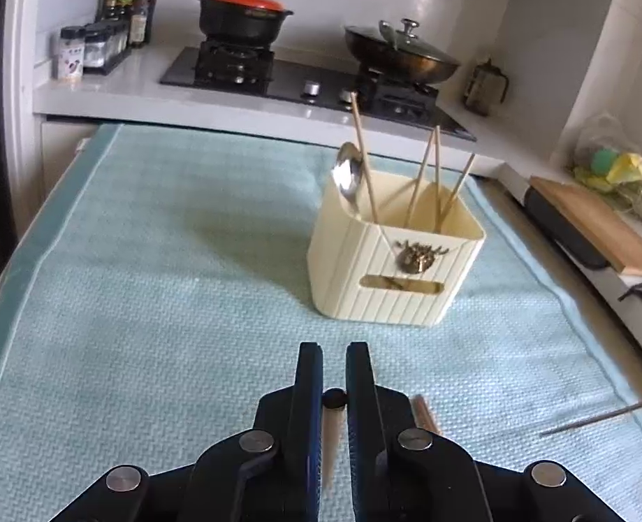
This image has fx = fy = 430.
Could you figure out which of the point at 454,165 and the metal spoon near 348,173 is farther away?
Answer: The point at 454,165
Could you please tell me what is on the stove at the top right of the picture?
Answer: It is a wok-like pan with a lid.
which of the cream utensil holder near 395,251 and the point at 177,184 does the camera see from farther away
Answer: The point at 177,184
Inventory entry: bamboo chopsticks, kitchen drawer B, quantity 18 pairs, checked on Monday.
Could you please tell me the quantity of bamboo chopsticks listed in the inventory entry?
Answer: 18 pairs
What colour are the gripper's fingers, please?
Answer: Black
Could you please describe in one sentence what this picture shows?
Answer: A black robotic gripper is over a cloth-covered surface with a container of utensils on it, and a kitchen counter with a stove and cookware is in the background.
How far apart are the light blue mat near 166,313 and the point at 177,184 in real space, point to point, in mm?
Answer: 263 mm
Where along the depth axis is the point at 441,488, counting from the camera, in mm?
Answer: 61 mm
